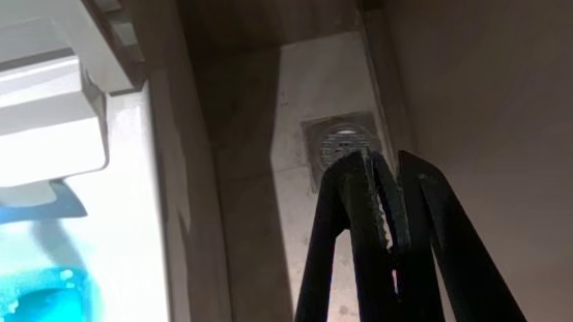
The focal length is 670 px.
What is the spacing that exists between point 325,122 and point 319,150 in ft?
0.147

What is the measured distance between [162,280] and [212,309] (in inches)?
7.48

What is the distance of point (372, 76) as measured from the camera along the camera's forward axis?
951mm

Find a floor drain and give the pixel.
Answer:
(340,137)

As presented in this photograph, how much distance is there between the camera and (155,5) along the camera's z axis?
587mm

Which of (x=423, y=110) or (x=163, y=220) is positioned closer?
(x=163, y=220)

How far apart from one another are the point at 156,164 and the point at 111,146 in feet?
0.115

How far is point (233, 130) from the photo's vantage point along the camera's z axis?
0.966 meters

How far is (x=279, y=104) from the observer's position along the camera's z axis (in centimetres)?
97.1

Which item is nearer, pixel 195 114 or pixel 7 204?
pixel 7 204

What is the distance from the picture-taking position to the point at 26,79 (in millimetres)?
474

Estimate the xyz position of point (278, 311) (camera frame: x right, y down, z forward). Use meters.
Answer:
(-0.011, 0.193, 0.842)

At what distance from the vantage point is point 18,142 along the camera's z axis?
49.0 cm

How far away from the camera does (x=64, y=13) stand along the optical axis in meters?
0.425

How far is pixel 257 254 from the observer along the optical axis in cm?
88.7

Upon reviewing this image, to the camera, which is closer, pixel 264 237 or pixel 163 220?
pixel 163 220

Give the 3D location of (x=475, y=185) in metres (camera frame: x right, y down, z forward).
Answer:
(0.151, 0.020, 0.525)

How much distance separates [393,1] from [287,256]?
0.349 meters
